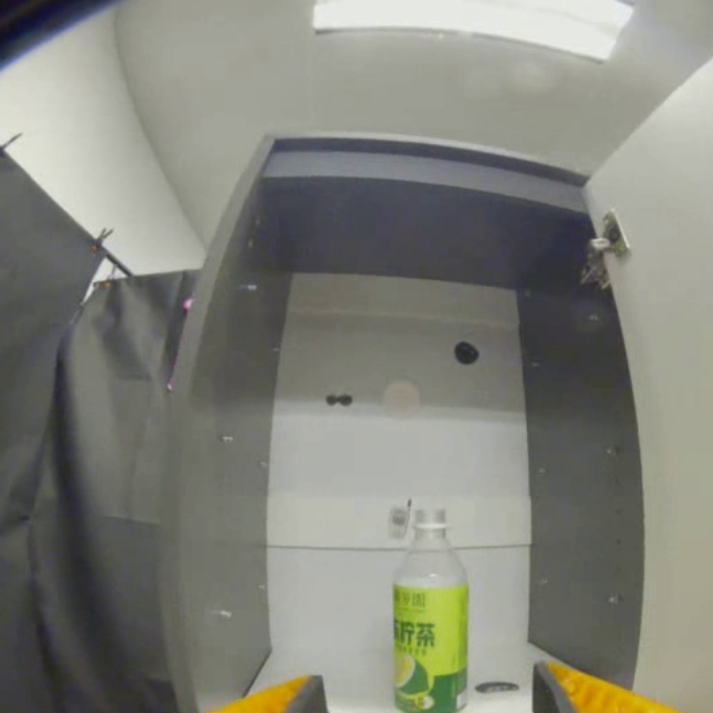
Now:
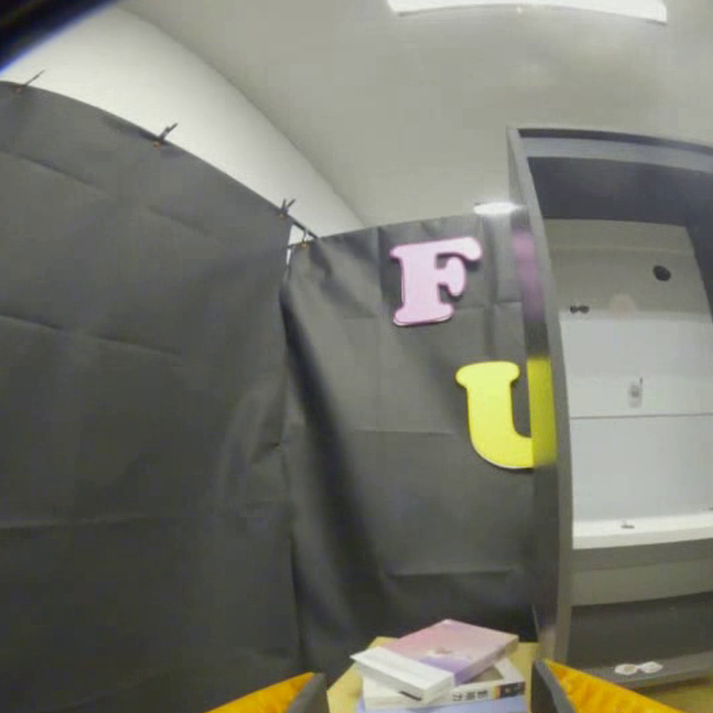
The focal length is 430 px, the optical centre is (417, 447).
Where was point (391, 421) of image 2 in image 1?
[140, 506]
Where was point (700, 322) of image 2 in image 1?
[508, 423]
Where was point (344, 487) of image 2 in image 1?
[88, 577]
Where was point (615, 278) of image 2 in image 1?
[401, 358]
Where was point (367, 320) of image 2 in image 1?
[141, 382]
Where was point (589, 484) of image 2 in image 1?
[310, 637]
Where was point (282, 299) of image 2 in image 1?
[60, 348]
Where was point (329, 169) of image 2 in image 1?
[193, 201]
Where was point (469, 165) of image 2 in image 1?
hidden
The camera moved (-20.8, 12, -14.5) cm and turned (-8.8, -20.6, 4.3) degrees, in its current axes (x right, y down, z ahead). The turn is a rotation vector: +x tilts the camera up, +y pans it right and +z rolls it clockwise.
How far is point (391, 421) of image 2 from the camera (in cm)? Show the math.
Same point in image 1: (140, 506)
Lens distortion: too large to triangulate
Estimated depth ≈ 109.7 cm
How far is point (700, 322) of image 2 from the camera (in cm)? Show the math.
Same point in image 1: (508, 423)
Lens distortion: too large to triangulate
Estimated depth ≈ 65.9 cm
